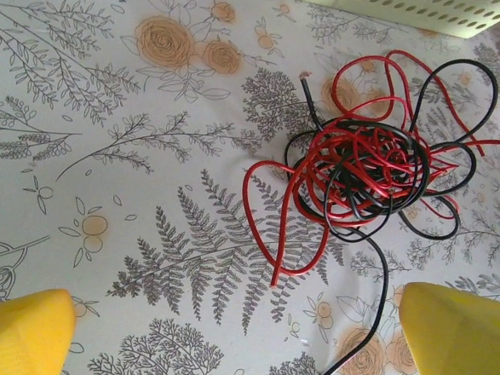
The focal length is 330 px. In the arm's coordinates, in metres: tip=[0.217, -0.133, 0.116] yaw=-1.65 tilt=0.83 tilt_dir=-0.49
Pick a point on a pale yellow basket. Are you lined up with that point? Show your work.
Pale yellow basket: pixel (459, 6)
Spot straight below the gripper: (161, 292)
Gap right in the image ≈ 0.255 m
Gap up in the image ≈ 0.249 m
Image right, in the arm's axes = (cos(yaw), sin(yaw)) = (cos(-1.65), sin(-1.65)) = (-0.079, -0.997)
Image up, in the arm's axes = (-sin(yaw), cos(yaw)) = (0.997, -0.079)
Move = gap right · image right + gap up · image up = 0.255 · (-0.079, -0.997) + 0.249 · (0.997, -0.079) = (0.228, -0.274) m
New position = tip + move = (0.217, -0.133) + (0.228, -0.274) = (0.445, -0.407) m
Distance to move = √(0.228² + (-0.274)²) = 0.356 m
Lined up (within 0.02 m)? 0.356 ≥ 0.02, so no
